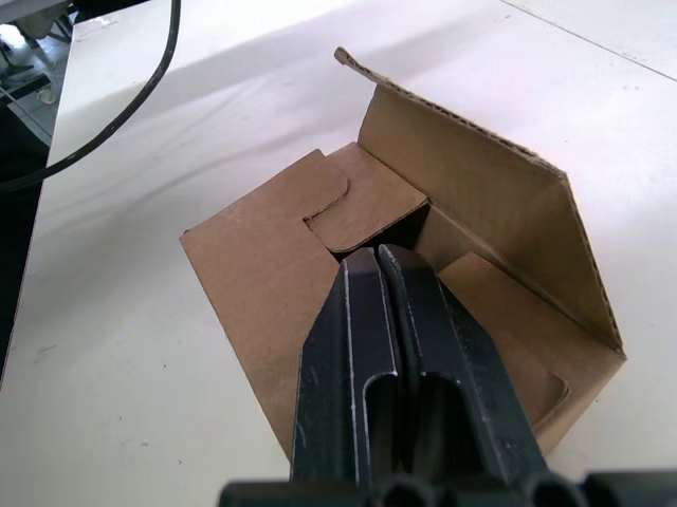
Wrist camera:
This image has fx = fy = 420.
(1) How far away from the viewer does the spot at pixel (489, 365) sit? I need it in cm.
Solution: ~6.2 centimetres.
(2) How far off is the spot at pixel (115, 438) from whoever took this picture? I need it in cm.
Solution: ~17.6 centimetres.
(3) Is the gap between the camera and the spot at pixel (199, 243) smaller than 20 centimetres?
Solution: Yes.
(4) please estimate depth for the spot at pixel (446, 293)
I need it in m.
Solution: ~0.073 metres.
